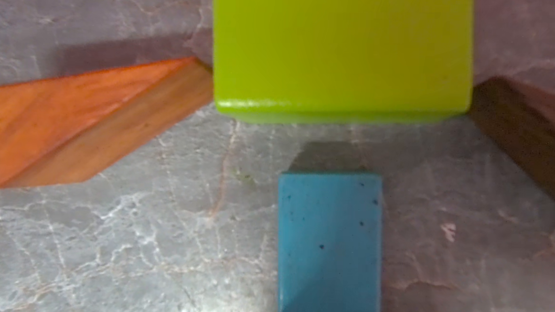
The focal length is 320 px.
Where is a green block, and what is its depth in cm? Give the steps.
Location: (332, 48)
Edges: (214, 49), (472, 46)
Span in pixels = sqrt((472 - 214)^2 + (49 - 46)^2) = 258 px
Physical span: about 6.0 cm
Depth = focal length * physical span / span in pixels = 320 * 6.0 / 258 = 7.4 cm
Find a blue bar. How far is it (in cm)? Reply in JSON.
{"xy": [329, 263], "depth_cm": 9.1}
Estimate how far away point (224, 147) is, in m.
0.106
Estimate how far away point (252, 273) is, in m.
0.107
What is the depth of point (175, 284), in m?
0.108
